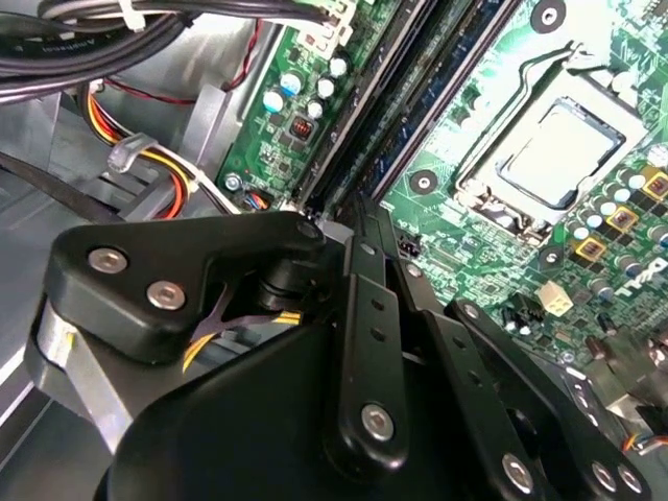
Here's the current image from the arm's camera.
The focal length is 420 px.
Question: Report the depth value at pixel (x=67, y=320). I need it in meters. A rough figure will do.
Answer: It's 0.07 meters away.

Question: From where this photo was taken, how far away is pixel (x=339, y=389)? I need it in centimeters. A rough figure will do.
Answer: About 7 centimeters from the camera.

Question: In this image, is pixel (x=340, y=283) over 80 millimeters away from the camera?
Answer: yes

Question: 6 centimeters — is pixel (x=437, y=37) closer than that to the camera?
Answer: no

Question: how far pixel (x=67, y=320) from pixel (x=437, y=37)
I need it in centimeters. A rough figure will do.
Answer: roughly 14 centimeters

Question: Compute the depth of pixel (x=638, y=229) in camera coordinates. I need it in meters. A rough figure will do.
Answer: About 0.19 meters from the camera.

